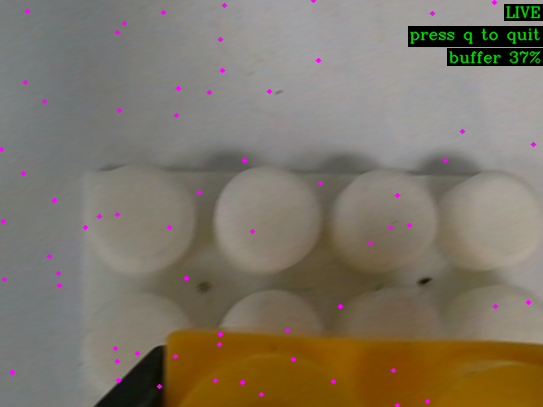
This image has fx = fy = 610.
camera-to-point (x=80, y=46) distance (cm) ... 18.1
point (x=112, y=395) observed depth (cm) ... 8.5
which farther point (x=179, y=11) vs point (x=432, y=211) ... point (x=179, y=11)
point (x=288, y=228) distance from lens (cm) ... 15.4
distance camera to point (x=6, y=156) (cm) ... 17.0
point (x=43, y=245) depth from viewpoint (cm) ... 16.6
